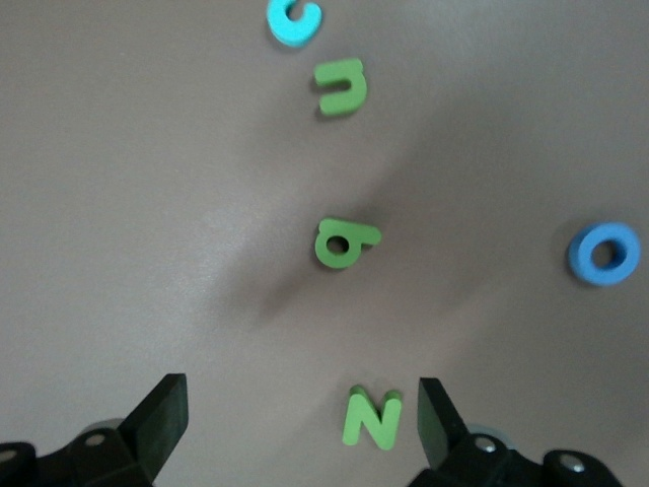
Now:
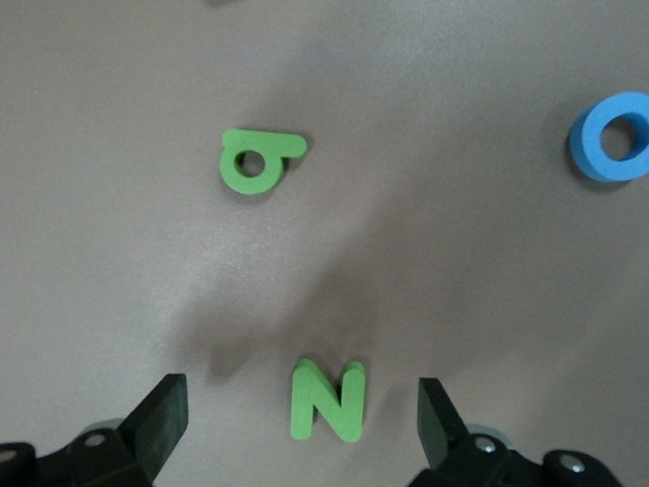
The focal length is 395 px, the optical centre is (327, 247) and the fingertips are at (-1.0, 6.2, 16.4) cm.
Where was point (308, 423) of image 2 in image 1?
[356, 434]
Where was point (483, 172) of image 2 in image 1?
[504, 266]
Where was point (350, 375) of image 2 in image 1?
[390, 403]
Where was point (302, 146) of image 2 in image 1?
[378, 237]
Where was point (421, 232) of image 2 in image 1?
[454, 305]
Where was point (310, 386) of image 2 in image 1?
[360, 407]
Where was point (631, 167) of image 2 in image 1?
[609, 276]
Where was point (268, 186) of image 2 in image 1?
[349, 263]
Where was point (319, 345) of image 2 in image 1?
[369, 378]
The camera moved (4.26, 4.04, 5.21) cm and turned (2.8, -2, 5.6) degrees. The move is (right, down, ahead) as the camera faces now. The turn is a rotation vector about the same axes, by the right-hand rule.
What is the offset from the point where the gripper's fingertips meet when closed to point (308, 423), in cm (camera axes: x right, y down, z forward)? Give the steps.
Match in image 1: (356, 434)
Lens distortion: small
Without the rotation = (356, 434) rotated by (-2.8, 2, -5.6) degrees = (390, 454)
Disparity in x = 390 - 308 = 82 px
Pixels from centre = 390 - 327 = 63 px
Depth = (focal length * move right - pixels from centre * move ahead) / disparity = (395 * 4.26 - 63 * 5.21) / 82 = (1682.7 - 328.23) / 82 = 1354.47 / 82 = 16.5 cm
Right of the camera = (x - centre x) * depth / focal length = (308 - 327) * 16.5 / 395 = -0.8 cm
Down from the camera = (y - centre y) * depth / focal length = (423 - 247) * 16.5 / 395 = 7.4 cm
From the fingertips = (right, down, depth) - fingertips = (-0.8, 7.4, 16.5) - (-1.0, 6.2, 16.4) = (0.2, 1.2, 0.1) cm
If I closed now, would that point be between the fingertips? maybe
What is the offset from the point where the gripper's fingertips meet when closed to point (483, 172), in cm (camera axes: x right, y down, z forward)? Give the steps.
Match in image 1: (504, 266)
Lens distortion: small
Without the rotation = (504, 266) rotated by (-2.8, 2, -5.6) degrees = (523, 267)
Disparity in y = 267 - 172 = 95 px
Pixels from centre = 267 - 247 = 20 px
Depth = (focal length * move down - pixels from centre * move ahead) / disparity = (395 * 4.04 - 20 * 5.21) / 95 = (1595.8 - 104.2) / 95 = 1491.6 / 95 = 15.7 cm
Right of the camera = (x - centre x) * depth / focal length = (483 - 327) * 15.7 / 395 = 6.2 cm
Down from the camera = (y - centre y) * depth / focal length = (172 - 247) * 15.7 / 395 = -3.0 cm
From the fingertips = (right, down, depth) - fingertips = (6.2, -3.0, 15.7) - (-1.0, 6.2, 16.4) = (7.2, -9.2, -0.7) cm
If I closed now, would that point be between the fingertips? no
